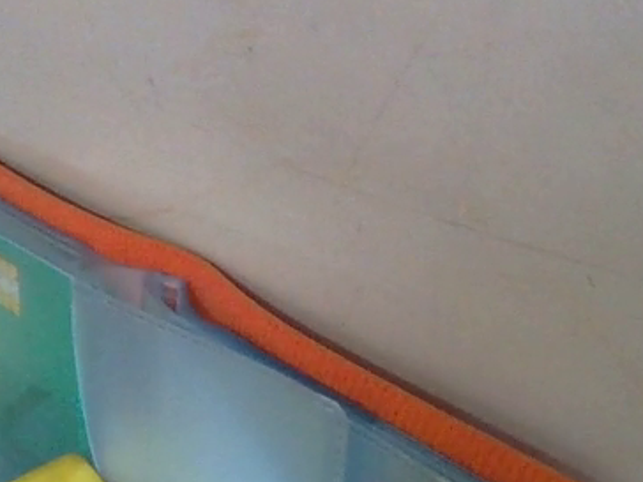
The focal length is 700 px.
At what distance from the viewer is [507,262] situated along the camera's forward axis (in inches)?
3.26

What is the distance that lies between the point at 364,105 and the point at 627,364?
0.144 feet

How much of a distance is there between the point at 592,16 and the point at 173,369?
78 millimetres

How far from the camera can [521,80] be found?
3.01 inches

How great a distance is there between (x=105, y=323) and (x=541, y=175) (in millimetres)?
76

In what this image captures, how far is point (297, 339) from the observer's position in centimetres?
10.1

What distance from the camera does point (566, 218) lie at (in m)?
0.077

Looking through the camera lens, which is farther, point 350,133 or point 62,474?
point 62,474

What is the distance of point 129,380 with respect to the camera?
11.9 cm

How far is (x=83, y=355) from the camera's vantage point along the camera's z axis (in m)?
0.124

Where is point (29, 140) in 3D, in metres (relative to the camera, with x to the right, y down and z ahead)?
(-0.054, -0.018, 0.131)

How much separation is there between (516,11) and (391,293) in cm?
3.8

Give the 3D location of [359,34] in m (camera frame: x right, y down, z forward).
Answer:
(0.005, -0.025, 0.086)

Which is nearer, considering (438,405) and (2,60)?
(438,405)

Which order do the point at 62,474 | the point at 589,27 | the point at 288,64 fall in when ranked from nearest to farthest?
the point at 589,27, the point at 288,64, the point at 62,474

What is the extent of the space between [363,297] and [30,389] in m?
0.080

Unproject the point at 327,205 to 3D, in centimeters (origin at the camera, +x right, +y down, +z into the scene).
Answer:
(0.1, -0.5, 9.6)

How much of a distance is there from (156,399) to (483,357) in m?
0.058

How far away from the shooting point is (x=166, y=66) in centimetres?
10.6

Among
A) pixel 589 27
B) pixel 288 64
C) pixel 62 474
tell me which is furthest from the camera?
pixel 62 474

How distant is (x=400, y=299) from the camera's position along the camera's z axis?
0.093 meters

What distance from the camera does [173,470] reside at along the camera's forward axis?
0.387ft

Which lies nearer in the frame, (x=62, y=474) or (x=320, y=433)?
(x=320, y=433)
